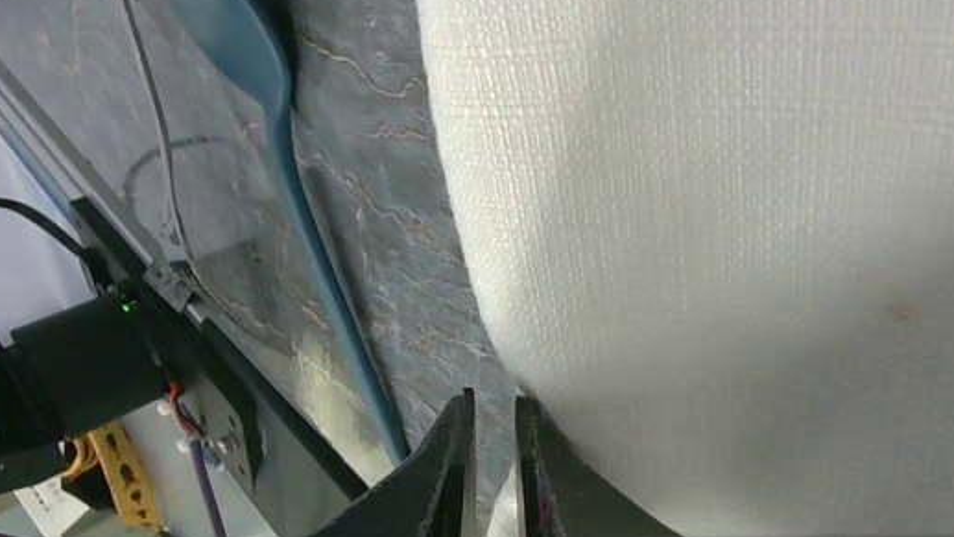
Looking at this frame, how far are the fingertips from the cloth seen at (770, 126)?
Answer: It's 0.081 m.
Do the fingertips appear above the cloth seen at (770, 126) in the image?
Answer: No.
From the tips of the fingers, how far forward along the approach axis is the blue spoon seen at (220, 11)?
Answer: 0.082 m from the fingertips.
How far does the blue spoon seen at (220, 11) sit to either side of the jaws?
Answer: Roughly 0.064 m left.
